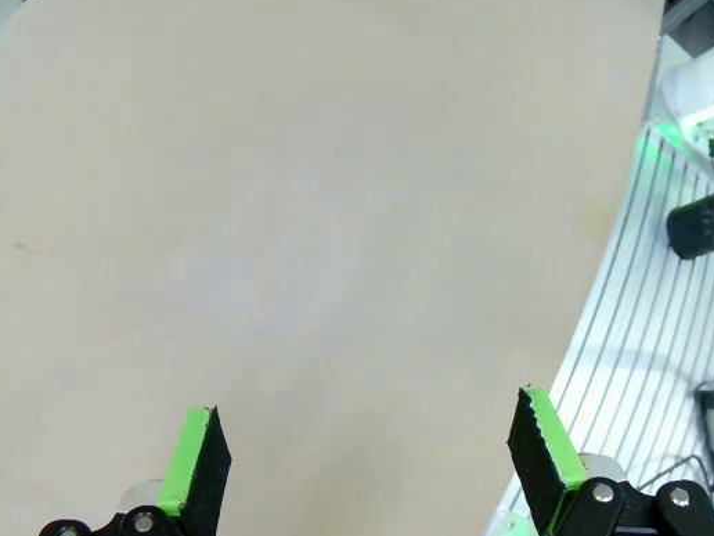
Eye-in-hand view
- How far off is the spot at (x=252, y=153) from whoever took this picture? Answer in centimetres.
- About 38.6cm.
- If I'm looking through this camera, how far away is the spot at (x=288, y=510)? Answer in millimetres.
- Maybe 339mm.
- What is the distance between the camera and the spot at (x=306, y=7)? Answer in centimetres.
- Depth: 42.3cm.
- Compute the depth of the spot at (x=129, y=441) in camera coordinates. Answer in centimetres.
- About 32.5cm.
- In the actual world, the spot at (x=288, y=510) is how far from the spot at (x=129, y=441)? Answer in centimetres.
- Roughly 12.8cm in a straight line.
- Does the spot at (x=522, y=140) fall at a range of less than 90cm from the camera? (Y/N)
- Y.
